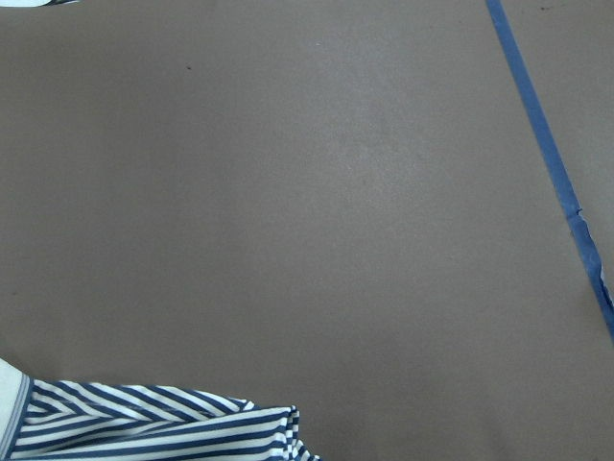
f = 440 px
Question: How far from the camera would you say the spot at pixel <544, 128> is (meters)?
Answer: Roughly 0.277m from the viewpoint.

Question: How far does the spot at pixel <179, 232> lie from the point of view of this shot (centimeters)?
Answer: Its depth is about 26.4cm.

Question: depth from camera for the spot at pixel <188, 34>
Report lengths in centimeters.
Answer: Looks like 31.4cm.

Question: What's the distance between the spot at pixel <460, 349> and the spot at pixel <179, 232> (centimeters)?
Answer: Somewhere around 17.2cm.

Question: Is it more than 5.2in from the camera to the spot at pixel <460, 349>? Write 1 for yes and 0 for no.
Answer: 1

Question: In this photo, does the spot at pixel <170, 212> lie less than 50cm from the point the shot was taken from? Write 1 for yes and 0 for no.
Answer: 1

